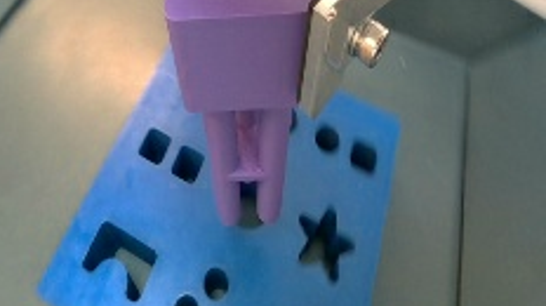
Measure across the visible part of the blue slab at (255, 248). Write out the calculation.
Real size ≈ 22.8 cm
Edge pixels: (82, 209), (373, 275)
Size in pixels = √((373 - 82)² + (275 - 209)²) = 298 px
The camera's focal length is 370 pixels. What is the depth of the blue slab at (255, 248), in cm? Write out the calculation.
Distance = focal length · real size / size in pixels = 370 · 22.8 / 298 = 28.3 cm
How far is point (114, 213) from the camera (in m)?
0.289
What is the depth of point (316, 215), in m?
0.293
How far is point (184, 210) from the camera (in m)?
0.292
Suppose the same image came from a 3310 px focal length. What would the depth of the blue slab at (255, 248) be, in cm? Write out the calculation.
Distance = focal length · real size / size in pixels = 3310 · 22.8 / 298 = 253.2 cm
